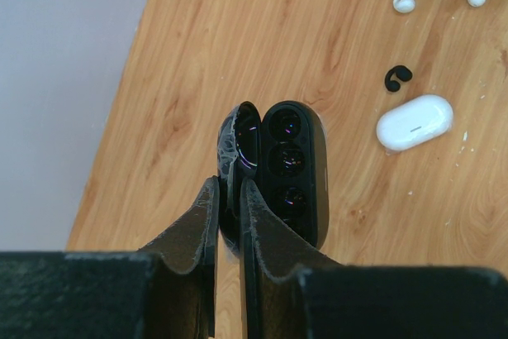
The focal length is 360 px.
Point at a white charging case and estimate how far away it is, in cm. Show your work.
Pixel: (419, 120)
Edge pixels: (405, 102), (423, 141)
Apparent size = √((423 - 405)² + (141 - 102)²) = 43 px
Real size ≈ 4.0 cm
Depth = focal length · real size / apparent size = 360 · 4.0 / 43 = 33.5 cm
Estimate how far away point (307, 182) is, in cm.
14.1
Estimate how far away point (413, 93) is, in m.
0.352
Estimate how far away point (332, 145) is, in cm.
38.8
